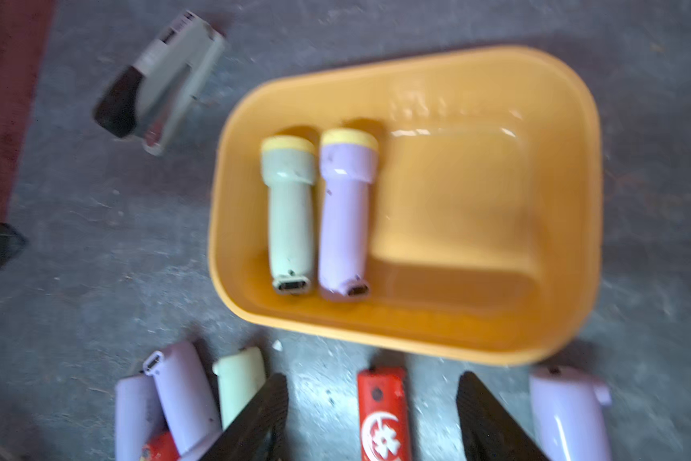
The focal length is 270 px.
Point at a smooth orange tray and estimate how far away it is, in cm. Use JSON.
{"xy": [484, 256], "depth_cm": 20.5}
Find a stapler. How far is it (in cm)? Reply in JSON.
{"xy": [143, 106], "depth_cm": 28.5}
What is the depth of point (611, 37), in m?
0.197
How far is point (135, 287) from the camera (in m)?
0.318
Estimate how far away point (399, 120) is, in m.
0.221
